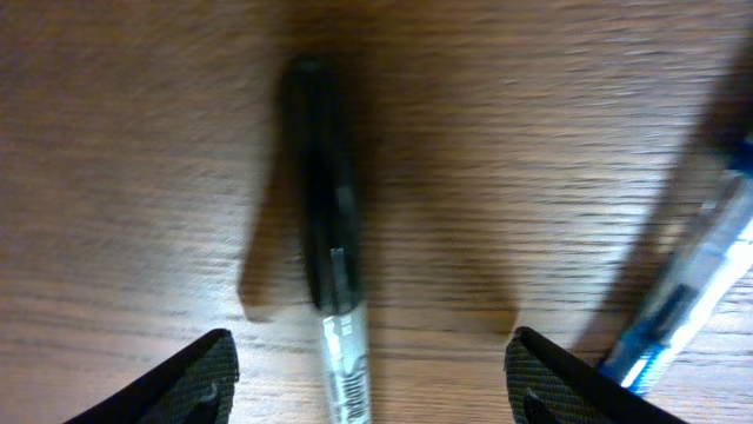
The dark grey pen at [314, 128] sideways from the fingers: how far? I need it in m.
0.011 meters to the left
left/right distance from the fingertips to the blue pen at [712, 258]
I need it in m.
0.066 meters to the right
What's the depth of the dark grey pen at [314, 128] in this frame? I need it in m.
About 0.069 meters
